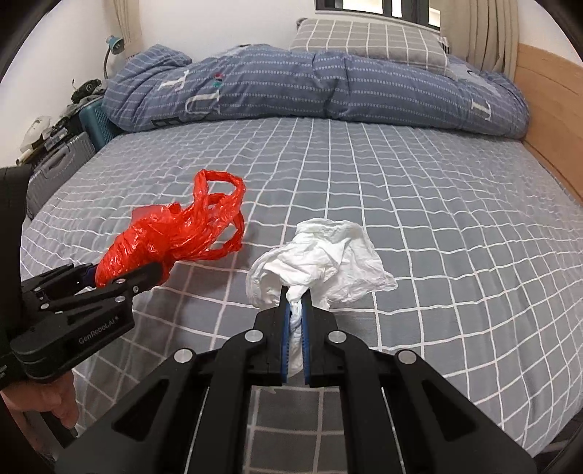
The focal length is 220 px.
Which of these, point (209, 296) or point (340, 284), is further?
point (209, 296)

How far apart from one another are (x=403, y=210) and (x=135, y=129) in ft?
3.490

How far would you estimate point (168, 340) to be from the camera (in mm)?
178

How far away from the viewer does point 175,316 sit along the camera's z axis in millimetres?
196

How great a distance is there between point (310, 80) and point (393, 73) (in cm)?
25.2

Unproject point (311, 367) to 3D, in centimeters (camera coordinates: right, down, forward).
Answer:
(0.5, 4.3, 6.6)

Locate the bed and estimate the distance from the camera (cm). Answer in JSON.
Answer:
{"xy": [437, 204], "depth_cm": 30.4}

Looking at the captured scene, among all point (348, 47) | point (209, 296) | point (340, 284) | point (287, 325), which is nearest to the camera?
point (287, 325)

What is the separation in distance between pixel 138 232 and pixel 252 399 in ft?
0.522

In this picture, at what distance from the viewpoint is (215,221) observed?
0.185 meters

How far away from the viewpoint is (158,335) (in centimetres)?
18.0

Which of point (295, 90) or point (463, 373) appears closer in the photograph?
point (463, 373)

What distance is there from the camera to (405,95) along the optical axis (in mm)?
512

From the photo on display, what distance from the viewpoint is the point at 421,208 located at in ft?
0.978

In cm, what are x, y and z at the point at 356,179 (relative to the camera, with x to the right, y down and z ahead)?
(10.0, -9.8, 36.2)

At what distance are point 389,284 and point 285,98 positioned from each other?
24.95 inches

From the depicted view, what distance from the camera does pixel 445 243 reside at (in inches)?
9.77

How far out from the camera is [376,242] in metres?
0.253
